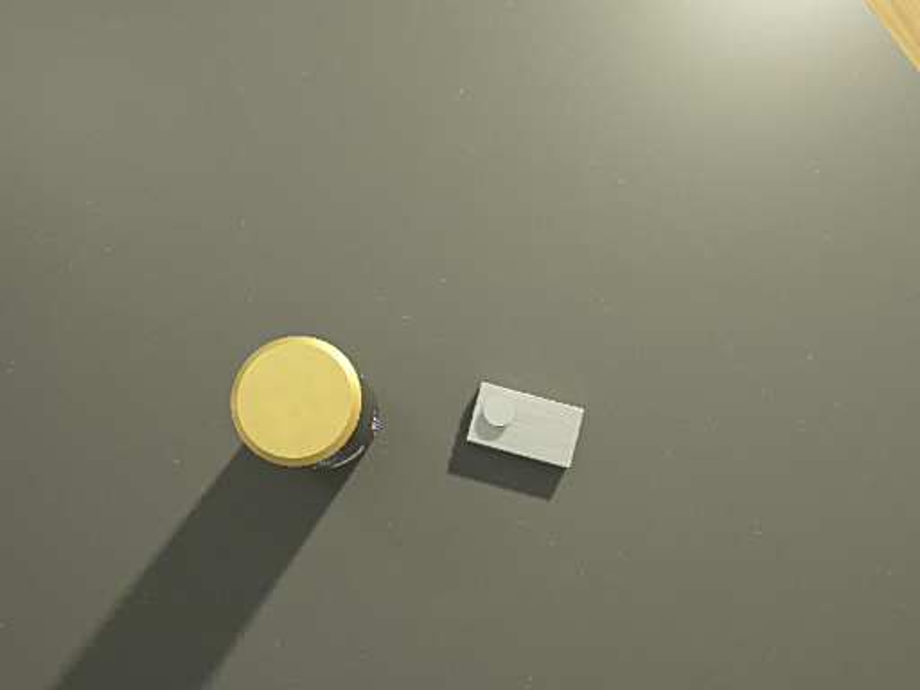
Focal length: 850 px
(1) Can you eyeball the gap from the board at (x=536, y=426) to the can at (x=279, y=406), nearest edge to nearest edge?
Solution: approximately 6 centimetres
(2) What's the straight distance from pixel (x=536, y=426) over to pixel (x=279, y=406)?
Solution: approximately 18 centimetres
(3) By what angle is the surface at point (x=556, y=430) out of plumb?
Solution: approximately 90°
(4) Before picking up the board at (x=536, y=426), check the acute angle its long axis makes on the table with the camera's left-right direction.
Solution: approximately 15°
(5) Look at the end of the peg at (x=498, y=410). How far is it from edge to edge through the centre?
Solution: approximately 2 centimetres
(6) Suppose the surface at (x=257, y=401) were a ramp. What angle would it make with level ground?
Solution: approximately 0°
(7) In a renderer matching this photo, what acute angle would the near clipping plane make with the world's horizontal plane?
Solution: approximately 9°
